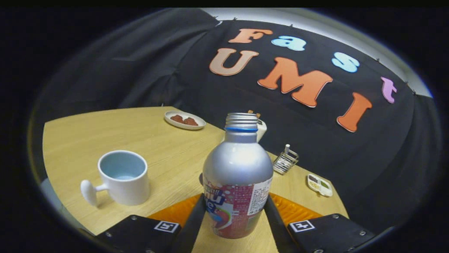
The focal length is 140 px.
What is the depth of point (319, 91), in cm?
61.9
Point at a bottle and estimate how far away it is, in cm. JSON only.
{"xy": [237, 180], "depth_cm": 10.5}
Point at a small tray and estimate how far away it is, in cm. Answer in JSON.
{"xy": [320, 184], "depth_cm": 53.7}
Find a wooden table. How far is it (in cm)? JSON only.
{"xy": [166, 150], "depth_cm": 39.7}
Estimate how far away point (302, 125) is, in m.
0.70
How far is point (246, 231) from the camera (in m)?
0.13
